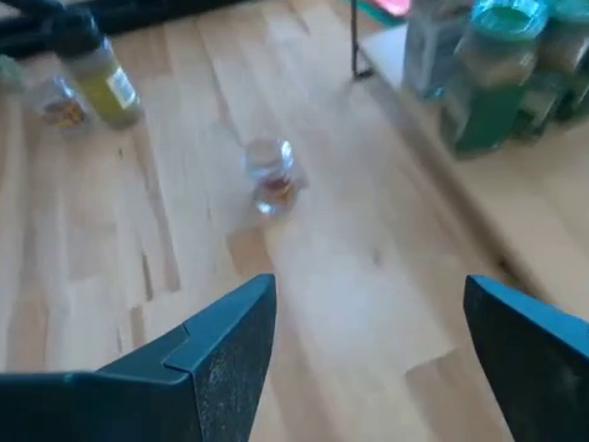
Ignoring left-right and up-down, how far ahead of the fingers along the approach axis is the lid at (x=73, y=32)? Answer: 286 mm
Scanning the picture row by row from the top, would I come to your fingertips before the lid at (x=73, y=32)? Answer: no
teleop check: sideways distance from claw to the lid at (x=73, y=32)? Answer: 241 mm left
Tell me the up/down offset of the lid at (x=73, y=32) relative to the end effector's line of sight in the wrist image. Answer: 91 mm up
